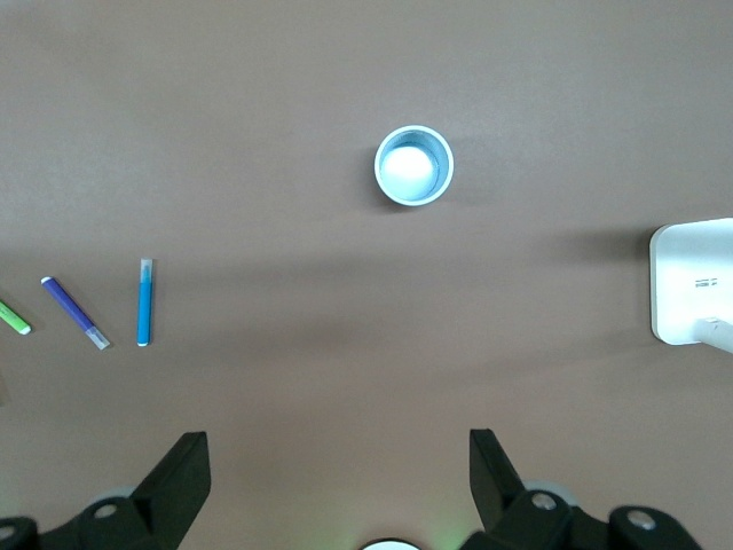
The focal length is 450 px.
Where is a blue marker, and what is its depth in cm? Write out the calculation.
Position in the image: (49, 283)
Edge pixels: (44, 277), (104, 346)
Size in pixels = sqrt((104 - 44)**2 + (346 - 277)**2) = 91 px
True size ~ 13.1 cm
Depth = focal length * true size / size in pixels = 450 * 13.1 / 91 = 64.8 cm
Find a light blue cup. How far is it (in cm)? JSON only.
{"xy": [414, 163], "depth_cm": 58.6}
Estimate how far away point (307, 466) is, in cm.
69.0
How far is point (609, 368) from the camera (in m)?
0.639
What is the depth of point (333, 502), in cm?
69.9
